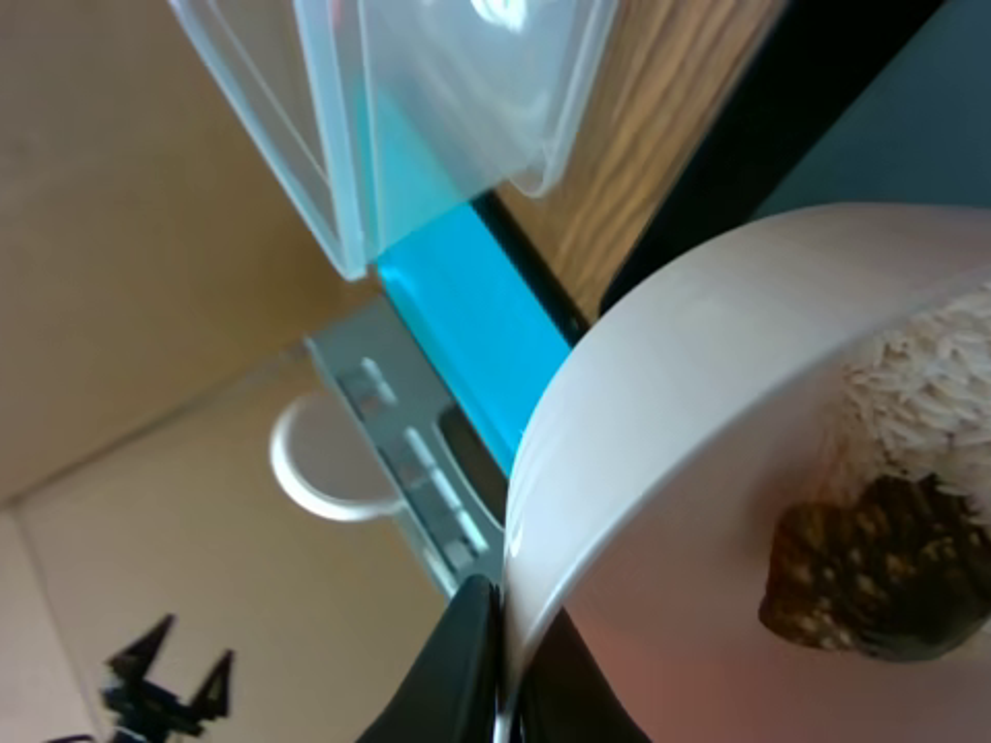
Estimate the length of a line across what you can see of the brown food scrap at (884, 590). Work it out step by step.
Physical span ≈ 3.5 cm
Endpoints: (884, 477), (884, 659)
Apparent span = 659 - 477 = 182 px
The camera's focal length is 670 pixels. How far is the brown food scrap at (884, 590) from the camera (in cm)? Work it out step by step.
Distance = focal length × physical span / apparent span = 670 × 3.5 / 182 = 12.9 cm
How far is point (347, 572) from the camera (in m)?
1.096
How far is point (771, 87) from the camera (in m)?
0.174
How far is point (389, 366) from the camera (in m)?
0.749
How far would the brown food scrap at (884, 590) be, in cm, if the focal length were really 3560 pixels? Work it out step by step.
Distance = focal length × physical span / apparent span = 3560 × 3.5 / 182 = 68.5 cm
